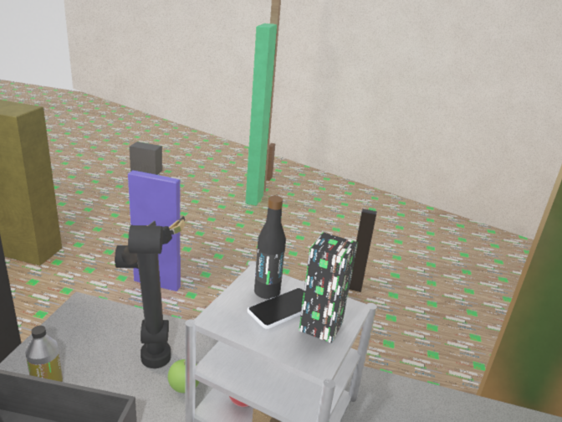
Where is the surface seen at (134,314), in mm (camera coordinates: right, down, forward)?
(-428, 302, 1441)

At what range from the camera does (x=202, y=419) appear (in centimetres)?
112.7

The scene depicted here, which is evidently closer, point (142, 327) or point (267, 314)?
point (267, 314)

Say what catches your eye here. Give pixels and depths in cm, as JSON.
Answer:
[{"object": "phone", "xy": [278, 308], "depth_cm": 106.6}, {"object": "box", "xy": [327, 285], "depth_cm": 94.8}, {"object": "bottle", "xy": [270, 252], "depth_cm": 104.9}]

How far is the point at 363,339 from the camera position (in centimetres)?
115.0

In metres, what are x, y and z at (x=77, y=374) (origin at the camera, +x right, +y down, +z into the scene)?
(-0.506, 0.407, 1.222)

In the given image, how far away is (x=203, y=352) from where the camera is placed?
1333 mm

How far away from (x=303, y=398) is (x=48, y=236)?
2.108m

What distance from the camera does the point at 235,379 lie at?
41.95 inches

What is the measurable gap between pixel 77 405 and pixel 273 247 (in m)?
0.545

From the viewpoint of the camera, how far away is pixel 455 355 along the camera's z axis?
2.353 meters

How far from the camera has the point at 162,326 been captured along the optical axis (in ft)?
4.038

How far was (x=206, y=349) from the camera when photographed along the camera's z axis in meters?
1.345

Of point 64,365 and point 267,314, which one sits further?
point 64,365

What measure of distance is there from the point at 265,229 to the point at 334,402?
383 mm

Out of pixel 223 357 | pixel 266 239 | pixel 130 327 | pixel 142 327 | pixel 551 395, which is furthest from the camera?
pixel 551 395

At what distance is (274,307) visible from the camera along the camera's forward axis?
106.7cm

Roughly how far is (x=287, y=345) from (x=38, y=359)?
571 mm
